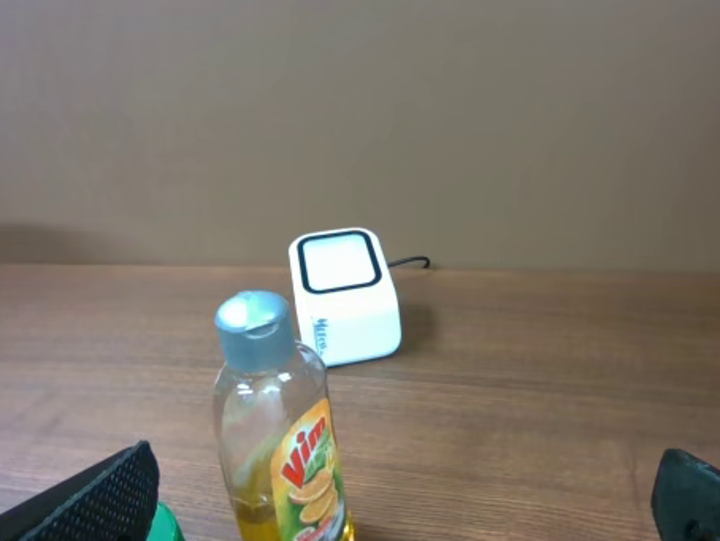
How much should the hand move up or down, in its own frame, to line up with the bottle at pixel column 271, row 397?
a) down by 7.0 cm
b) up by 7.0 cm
a
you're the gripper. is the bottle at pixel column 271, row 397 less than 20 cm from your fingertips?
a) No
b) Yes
b
